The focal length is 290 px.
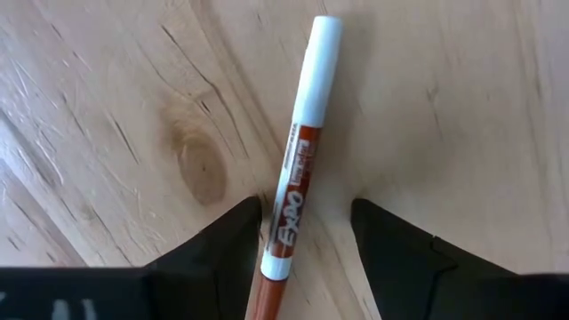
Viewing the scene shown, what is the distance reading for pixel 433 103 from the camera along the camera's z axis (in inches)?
3.68

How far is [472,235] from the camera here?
10.9cm

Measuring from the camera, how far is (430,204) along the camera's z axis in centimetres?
10.5

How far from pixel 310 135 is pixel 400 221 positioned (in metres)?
0.038

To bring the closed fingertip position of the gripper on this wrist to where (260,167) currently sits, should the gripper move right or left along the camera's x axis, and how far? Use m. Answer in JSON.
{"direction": "left", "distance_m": 0.020}

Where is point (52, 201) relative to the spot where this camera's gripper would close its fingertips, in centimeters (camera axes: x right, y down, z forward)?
(-10.1, -0.4, 0.1)

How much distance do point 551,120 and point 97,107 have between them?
0.152m

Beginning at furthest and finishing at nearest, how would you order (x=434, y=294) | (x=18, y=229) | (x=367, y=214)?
(x=18, y=229), (x=367, y=214), (x=434, y=294)

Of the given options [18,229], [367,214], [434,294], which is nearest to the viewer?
[434,294]

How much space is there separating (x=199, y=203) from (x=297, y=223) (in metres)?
0.038

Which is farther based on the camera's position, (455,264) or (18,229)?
(18,229)

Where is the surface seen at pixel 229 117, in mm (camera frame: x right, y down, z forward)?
(-19, -15, 98)

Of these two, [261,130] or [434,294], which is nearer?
[434,294]

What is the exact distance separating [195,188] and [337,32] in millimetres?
72

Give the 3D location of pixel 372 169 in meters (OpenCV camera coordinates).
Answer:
(0.030, 0.002, 0.102)

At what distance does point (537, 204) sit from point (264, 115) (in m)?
0.104

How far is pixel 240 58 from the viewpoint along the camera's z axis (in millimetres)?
91

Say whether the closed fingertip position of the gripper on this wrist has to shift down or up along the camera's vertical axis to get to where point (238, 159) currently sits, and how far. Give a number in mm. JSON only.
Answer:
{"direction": "up", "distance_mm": 20}

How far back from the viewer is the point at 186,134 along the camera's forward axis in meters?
0.100

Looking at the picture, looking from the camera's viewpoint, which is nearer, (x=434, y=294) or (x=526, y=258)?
(x=434, y=294)

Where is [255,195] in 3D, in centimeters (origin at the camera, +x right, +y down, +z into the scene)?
(-1.1, 1.2, 10.7)

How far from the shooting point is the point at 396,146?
0.099m

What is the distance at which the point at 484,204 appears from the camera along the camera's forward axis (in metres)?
0.104

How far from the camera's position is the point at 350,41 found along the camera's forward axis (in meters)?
0.089

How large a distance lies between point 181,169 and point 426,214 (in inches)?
3.62

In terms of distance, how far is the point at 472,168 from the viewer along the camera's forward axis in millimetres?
100

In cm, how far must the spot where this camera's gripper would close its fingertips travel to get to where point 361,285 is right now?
4.0
